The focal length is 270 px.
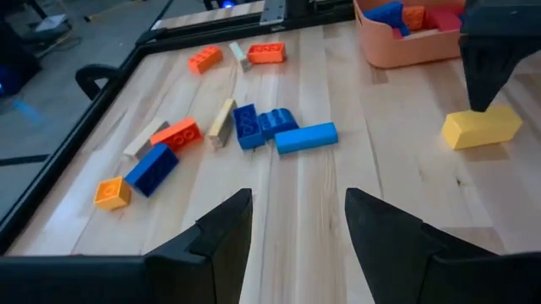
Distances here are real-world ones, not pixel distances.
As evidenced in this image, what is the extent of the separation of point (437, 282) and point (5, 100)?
3.908m

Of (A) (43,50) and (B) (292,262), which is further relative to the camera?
(A) (43,50)

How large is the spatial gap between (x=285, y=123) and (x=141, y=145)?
20.9cm

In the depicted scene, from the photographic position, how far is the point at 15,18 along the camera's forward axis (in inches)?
158.07

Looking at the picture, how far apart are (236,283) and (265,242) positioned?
202mm

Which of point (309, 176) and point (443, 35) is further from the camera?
point (443, 35)

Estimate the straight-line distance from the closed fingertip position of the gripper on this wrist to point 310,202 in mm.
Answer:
190

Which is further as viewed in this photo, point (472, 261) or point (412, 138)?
point (412, 138)

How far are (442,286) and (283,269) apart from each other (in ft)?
0.712

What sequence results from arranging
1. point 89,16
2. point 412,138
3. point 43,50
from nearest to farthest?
point 412,138, point 43,50, point 89,16

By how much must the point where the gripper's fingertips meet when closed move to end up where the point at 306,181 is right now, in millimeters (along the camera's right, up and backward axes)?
(28, -11, -204)

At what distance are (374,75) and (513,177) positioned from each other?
22.1cm

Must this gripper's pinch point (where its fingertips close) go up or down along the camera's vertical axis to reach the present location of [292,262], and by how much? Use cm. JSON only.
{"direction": "down", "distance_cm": 8.2}

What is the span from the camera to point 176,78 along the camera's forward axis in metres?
0.525

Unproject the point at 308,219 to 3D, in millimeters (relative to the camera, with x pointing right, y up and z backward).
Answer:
(37, -67, -281)

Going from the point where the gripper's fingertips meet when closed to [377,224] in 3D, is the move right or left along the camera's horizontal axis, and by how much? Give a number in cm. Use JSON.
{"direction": "right", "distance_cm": 2.0}

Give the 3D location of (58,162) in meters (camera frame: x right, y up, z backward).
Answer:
(-0.324, -0.012, -0.410)

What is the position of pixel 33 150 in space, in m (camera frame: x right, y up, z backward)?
(-1.850, 0.031, -2.088)

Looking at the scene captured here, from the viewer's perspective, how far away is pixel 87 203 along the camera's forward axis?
1.179 feet

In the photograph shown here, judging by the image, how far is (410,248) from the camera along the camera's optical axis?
0.064 m

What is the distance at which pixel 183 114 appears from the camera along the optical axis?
1.463ft

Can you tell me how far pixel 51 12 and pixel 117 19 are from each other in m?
1.359

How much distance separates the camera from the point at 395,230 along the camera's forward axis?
0.070 meters

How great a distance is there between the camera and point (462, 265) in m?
0.049

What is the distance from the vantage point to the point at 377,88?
1.292 ft

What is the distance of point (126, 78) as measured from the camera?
1.837 feet

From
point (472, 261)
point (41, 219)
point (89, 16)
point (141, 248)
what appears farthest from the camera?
point (89, 16)
